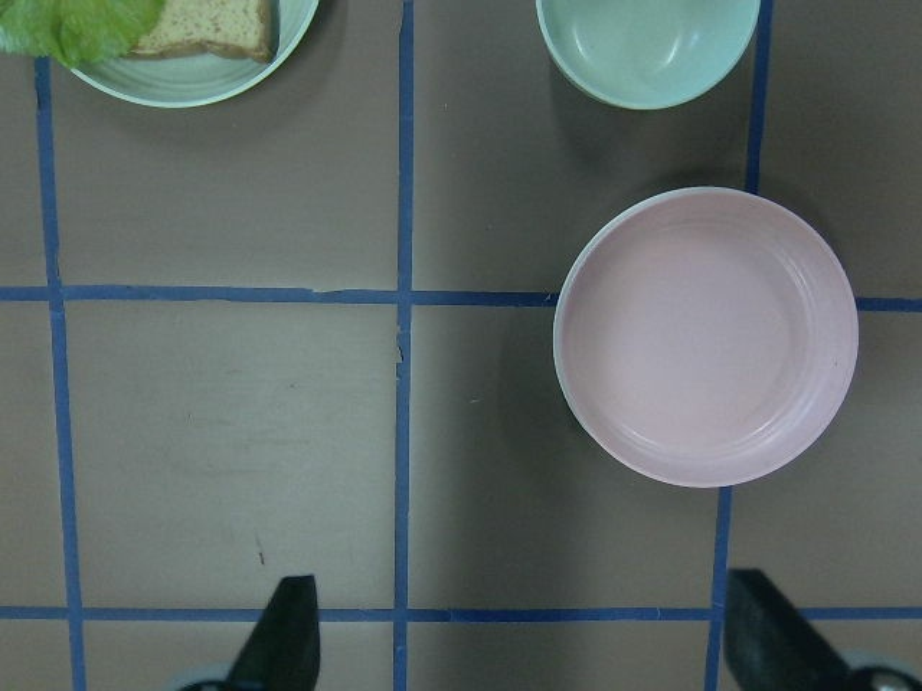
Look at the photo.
Operator: Turning the camera which way, right or left, would fail to move the cream plate at 177,82 toward the centre of the frame?
Robot: right
Operator: In which direction, right or left, would the pink plate at 706,320 travel across the frame if it were brought toward the middle?
Robot: left
